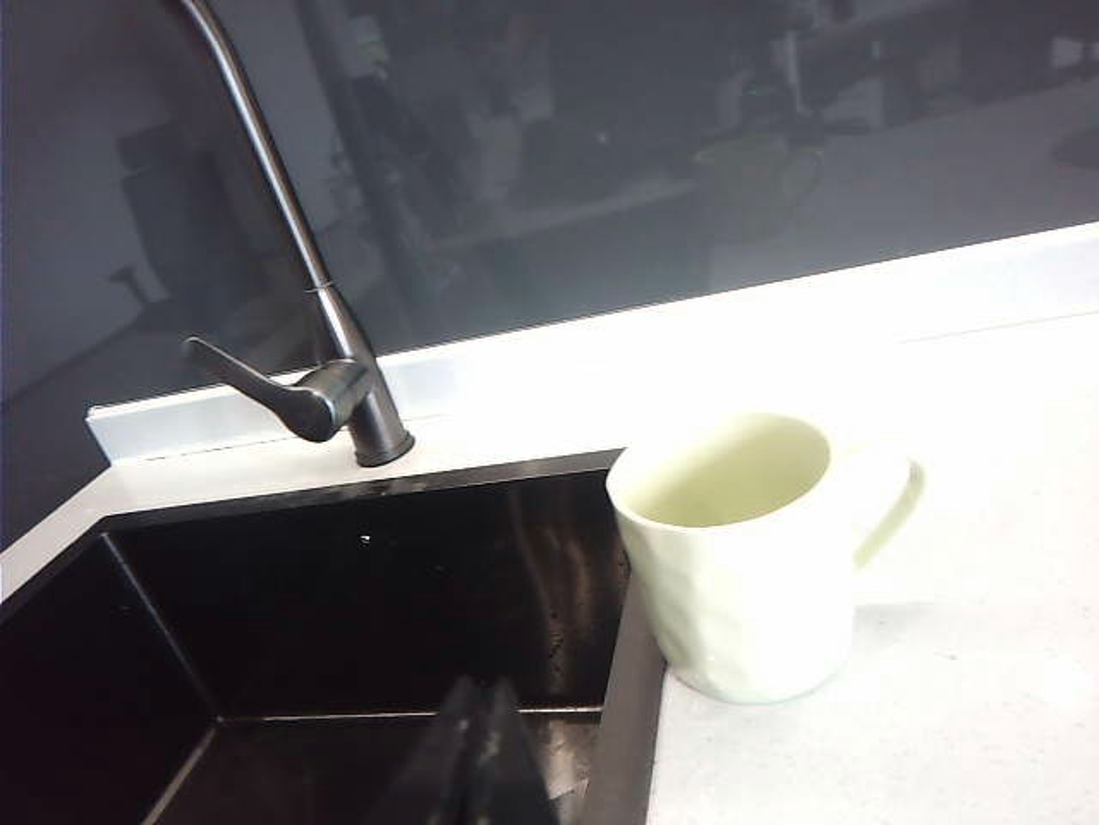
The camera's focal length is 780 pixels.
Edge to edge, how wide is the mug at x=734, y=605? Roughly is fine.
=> About 4 in across.
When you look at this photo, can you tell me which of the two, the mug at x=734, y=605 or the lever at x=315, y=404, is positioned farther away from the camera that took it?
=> The lever is the farther one.
